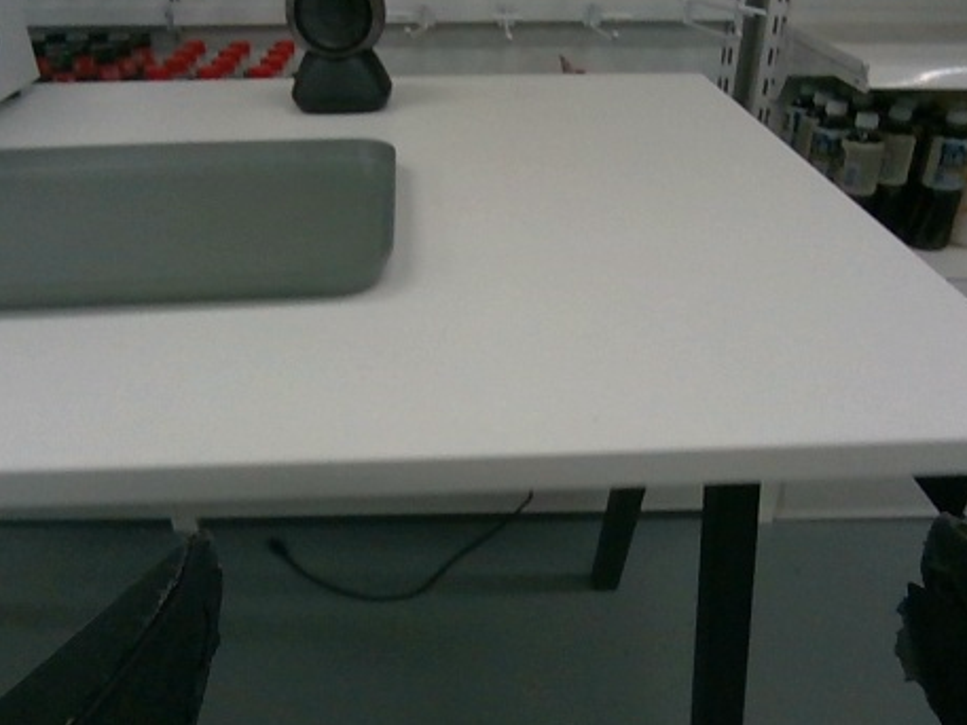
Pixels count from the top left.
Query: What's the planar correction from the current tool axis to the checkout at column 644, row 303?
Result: right 0.073 metres, then down 0.140 metres
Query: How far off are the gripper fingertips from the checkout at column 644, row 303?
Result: ~0.388 metres
